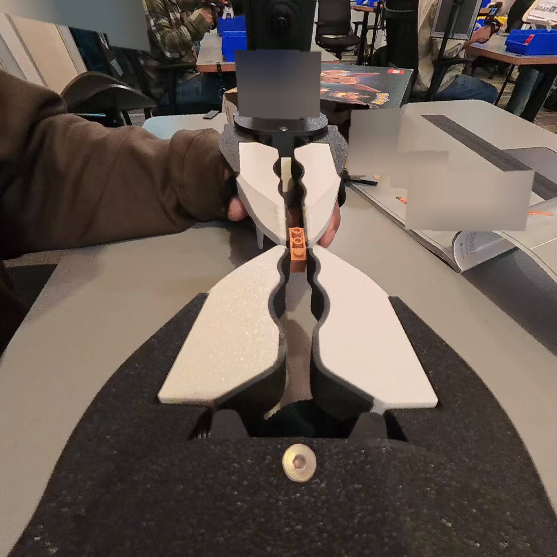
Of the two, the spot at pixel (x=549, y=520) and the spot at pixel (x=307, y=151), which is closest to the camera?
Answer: The spot at pixel (x=549, y=520)
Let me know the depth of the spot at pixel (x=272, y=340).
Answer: 3.1 inches
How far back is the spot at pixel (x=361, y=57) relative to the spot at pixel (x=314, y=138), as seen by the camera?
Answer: 141.4 inches
